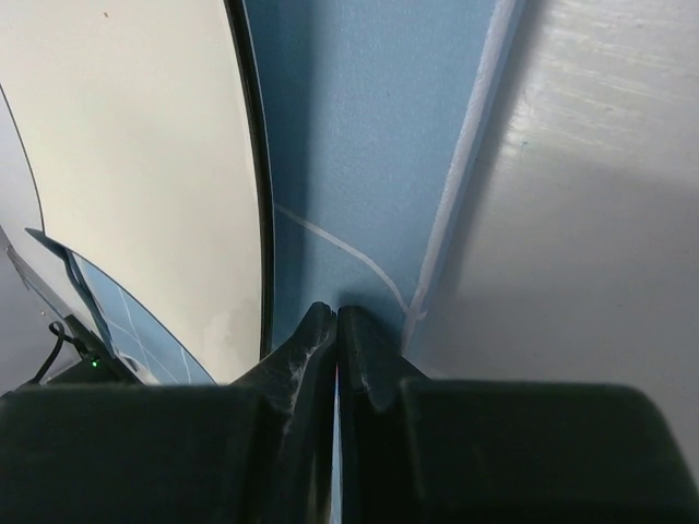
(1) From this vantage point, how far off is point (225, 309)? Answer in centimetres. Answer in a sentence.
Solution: In this image, the depth of point (225, 309) is roughly 20.2 cm.
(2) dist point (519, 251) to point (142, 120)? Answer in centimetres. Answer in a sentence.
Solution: A string stretched from point (519, 251) to point (142, 120) would measure 14.8 cm.
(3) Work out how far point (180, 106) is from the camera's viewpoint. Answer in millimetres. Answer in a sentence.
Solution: Along the camera's viewing axis, point (180, 106) is 145 mm out.
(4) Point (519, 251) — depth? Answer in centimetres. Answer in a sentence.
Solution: Relative to the camera, point (519, 251) sits at a depth of 9.4 cm.
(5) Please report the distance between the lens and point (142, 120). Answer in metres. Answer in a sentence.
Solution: Point (142, 120) is at a depth of 0.166 m.
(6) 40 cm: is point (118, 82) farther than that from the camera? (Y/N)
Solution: N
